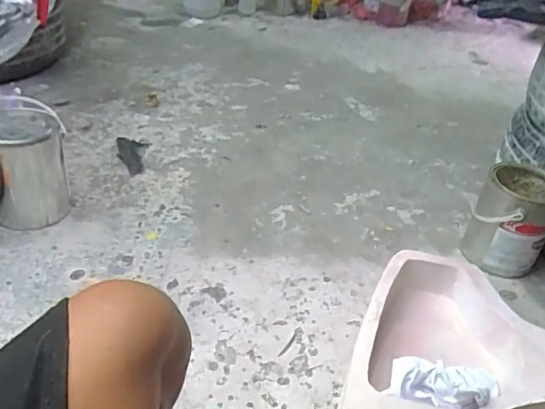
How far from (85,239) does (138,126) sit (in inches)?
22.45

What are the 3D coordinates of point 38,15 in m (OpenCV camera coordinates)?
(-0.556, -0.449, 1.252)

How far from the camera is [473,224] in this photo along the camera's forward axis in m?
1.21

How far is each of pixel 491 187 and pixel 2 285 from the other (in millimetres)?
997

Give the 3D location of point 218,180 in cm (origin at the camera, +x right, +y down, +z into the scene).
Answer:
(-14.2, -6.2, 137.1)

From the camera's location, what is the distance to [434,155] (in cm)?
174.6

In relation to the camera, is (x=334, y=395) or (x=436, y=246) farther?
(x=436, y=246)

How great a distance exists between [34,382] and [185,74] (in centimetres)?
169.8

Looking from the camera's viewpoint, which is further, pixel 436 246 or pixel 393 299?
pixel 436 246

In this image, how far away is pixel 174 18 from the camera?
236.7 cm

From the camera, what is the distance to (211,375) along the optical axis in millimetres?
877

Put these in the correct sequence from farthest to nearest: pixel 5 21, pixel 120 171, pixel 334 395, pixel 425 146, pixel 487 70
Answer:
pixel 487 70, pixel 425 146, pixel 120 171, pixel 5 21, pixel 334 395

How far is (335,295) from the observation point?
1.06 m

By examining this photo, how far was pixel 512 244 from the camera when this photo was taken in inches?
44.02

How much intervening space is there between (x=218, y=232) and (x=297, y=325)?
318mm

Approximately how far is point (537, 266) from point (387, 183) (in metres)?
0.43

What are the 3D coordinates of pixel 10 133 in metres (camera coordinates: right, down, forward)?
(-0.506, -0.137, 1.019)

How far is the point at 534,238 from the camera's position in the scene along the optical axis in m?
1.09

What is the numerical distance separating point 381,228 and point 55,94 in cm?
112.6

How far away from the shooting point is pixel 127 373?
378 millimetres

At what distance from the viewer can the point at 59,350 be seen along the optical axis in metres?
0.37

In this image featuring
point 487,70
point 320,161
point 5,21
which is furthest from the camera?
point 487,70

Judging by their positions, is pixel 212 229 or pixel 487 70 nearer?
pixel 212 229
